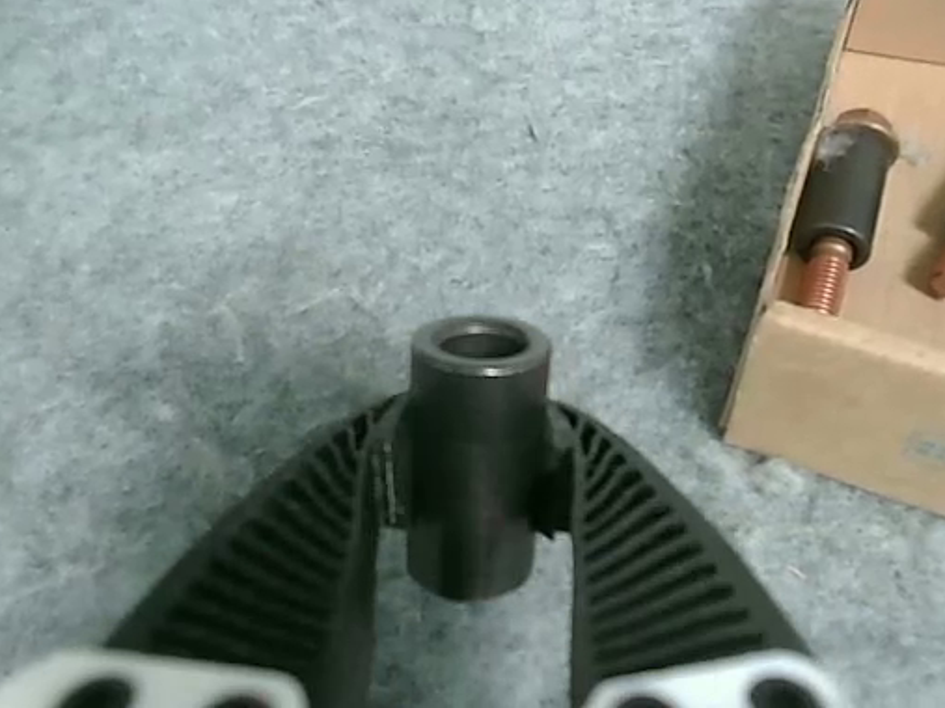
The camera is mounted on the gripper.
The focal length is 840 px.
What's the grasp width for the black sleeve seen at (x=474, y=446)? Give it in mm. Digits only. 22
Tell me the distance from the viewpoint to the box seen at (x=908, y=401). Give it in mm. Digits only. 145
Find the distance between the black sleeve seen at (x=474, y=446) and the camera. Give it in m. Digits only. 0.113
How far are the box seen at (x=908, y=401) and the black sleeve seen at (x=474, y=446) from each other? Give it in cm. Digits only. 7.9
